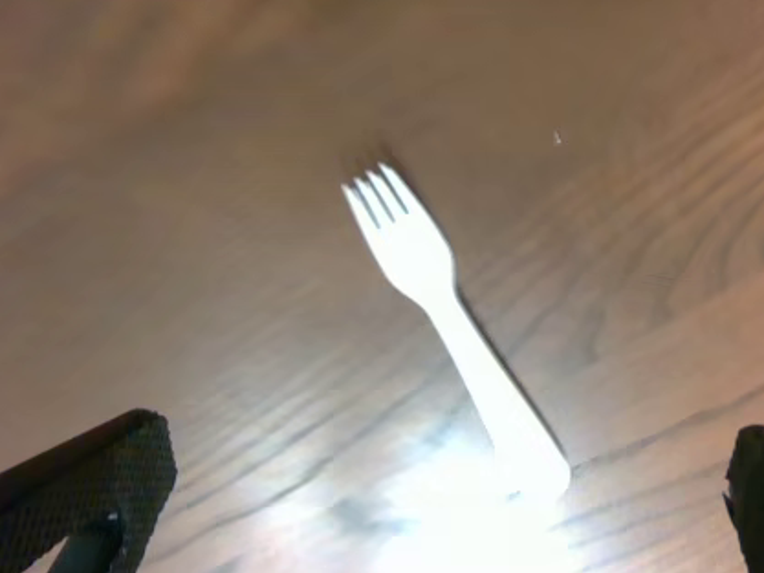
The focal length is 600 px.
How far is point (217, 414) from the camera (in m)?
0.24
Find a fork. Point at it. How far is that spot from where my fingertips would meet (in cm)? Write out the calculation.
Where the fingertips would meet: pixel (444, 466), depth ~ 9.5 cm
Fork: pixel (403, 235), depth ~ 23.8 cm
Forward = object depth - fingertip depth = 23.8 - 9.5 = 14.3 cm
Right of the fingertips ~ -1.6 cm
Down from the fingertips ~ -4.0 cm
Distance = sqrt(forward**2 + right**2 + down**2) = sqrt(14.3**2 + (-1.6)**2 + (-4.0)**2) = 14.9 cm
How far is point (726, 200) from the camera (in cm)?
24.7
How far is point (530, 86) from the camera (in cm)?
23.2
